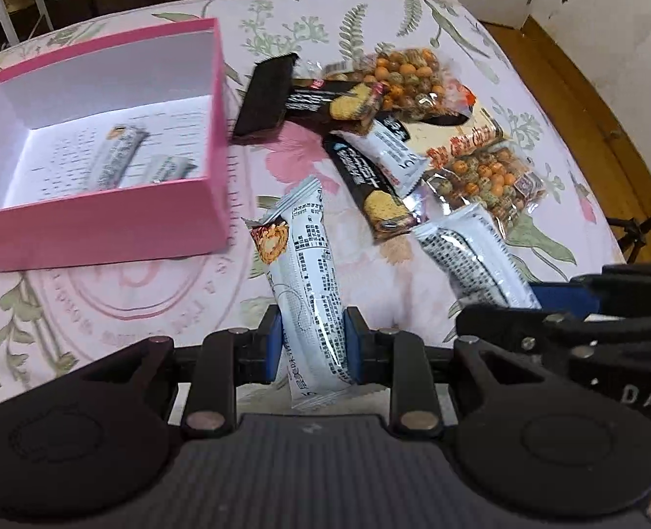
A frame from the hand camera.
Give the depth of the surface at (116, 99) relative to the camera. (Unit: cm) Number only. 35.1
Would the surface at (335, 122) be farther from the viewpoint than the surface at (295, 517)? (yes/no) yes
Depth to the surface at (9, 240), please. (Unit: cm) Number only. 22.5
